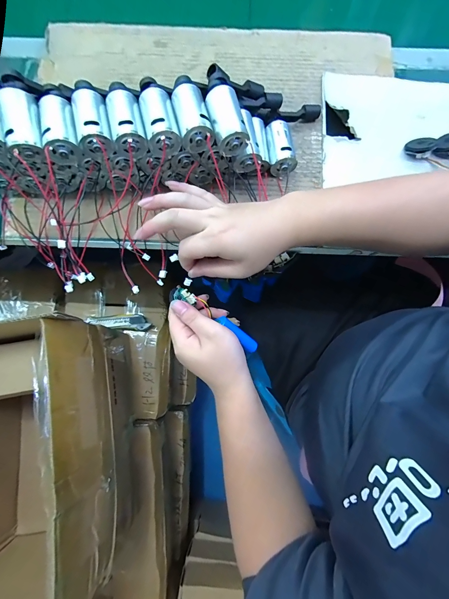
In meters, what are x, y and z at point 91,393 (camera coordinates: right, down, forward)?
(-0.187, 0.132, 0.377)

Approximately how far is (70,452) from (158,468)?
29.8 cm

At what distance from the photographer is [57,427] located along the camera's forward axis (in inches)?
12.22

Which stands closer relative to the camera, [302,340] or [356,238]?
[356,238]

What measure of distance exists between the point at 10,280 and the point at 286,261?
24.03 inches

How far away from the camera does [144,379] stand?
571 millimetres

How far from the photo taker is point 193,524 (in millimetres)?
768

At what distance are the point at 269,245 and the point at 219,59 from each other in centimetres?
34.8

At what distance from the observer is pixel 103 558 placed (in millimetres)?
341

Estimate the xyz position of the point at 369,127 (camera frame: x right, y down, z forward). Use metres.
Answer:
(0.231, -0.274, 0.428)

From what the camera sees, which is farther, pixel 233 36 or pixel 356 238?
pixel 233 36

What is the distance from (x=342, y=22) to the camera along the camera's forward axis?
672 millimetres

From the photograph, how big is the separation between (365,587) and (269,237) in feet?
0.86

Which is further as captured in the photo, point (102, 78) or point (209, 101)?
point (102, 78)

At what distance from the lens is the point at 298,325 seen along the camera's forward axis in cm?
47.7

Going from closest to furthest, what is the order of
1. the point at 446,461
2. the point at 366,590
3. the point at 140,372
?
the point at 366,590 → the point at 446,461 → the point at 140,372

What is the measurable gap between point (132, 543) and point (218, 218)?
2.090 ft

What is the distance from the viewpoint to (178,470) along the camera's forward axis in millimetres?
703

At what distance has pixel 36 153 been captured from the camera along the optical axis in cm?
28.7

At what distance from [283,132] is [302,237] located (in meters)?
0.17

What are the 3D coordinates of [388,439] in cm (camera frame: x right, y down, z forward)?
(13.5, 11.5, 22.1)

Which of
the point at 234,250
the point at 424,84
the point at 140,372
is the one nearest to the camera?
the point at 234,250

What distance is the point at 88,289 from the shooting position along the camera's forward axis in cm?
59.9
